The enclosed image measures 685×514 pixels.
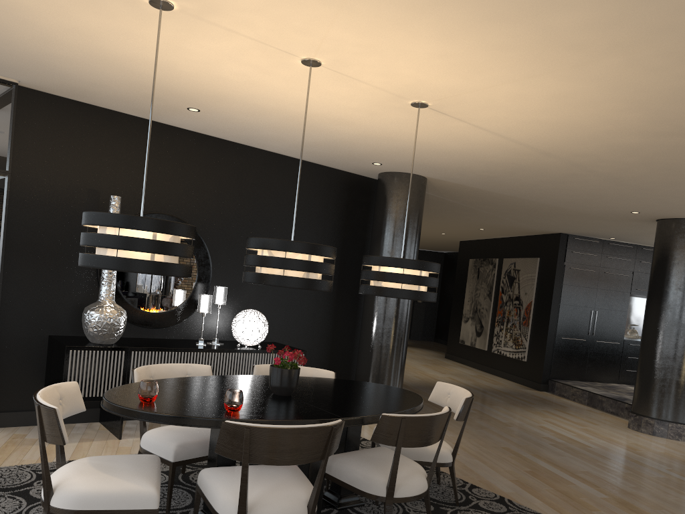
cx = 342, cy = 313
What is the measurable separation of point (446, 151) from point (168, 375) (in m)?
3.08

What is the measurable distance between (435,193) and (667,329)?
337 cm

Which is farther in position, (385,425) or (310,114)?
(310,114)

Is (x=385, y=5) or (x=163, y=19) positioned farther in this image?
(x=163, y=19)

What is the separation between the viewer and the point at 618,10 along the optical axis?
2469 mm

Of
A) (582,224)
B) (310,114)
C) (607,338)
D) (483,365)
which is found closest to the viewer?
(310,114)

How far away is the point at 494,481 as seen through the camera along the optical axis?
4837 millimetres

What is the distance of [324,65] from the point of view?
3475mm

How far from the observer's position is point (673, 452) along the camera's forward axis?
6651 millimetres

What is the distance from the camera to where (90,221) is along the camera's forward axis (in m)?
2.73

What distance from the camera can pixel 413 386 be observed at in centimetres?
918

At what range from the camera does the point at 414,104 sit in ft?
13.1

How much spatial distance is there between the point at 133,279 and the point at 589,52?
406 centimetres

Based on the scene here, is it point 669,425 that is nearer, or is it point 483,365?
point 669,425

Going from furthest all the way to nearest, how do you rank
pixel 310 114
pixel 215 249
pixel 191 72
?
pixel 215 249, pixel 310 114, pixel 191 72

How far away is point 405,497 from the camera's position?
3.32 m

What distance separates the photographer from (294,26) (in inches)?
118

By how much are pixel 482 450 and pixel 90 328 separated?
3.76m

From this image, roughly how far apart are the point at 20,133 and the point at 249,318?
239cm

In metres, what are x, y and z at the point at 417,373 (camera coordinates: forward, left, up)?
(10.73, -1.37, -1.08)

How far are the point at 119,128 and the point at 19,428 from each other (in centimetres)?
266

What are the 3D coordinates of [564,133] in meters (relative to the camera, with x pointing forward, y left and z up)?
(4.30, -1.62, 1.31)

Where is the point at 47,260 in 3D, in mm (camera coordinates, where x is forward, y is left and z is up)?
(4898, 2444, 439)
